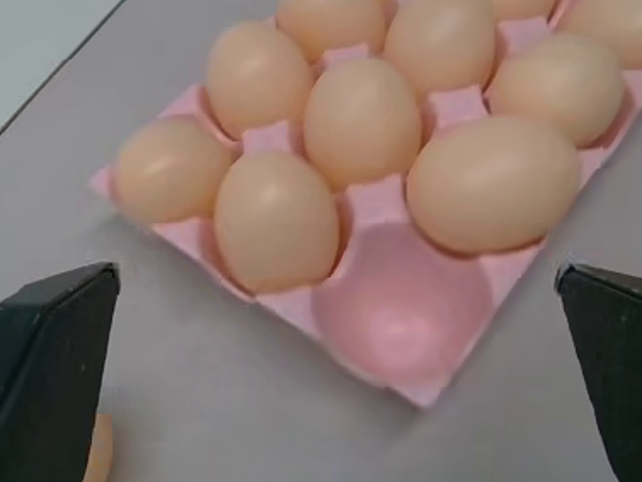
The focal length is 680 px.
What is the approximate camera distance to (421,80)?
9.13 inches

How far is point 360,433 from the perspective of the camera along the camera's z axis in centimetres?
19.1

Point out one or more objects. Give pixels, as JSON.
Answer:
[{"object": "egg", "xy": [92, 477]}]

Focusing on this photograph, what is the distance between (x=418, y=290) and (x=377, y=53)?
9.9cm

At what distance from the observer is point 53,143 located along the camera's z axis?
0.894ft

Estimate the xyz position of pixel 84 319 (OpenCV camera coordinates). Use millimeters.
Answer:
(-31, 10, 85)

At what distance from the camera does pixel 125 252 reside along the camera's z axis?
0.23 meters

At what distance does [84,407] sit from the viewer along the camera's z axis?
0.274 ft

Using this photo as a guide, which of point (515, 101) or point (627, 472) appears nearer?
point (627, 472)

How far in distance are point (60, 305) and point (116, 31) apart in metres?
0.27

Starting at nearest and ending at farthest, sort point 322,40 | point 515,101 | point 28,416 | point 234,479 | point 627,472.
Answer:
1. point 28,416
2. point 627,472
3. point 234,479
4. point 515,101
5. point 322,40

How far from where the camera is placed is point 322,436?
0.19m

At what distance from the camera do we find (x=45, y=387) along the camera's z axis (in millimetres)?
70

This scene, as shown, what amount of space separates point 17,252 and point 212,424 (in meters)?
0.10

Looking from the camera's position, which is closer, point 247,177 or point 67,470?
point 67,470

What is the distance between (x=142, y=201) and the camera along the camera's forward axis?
0.21 metres

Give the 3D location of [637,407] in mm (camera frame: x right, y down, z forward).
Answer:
(39, 21, 86)

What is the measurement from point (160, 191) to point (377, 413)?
0.09 m
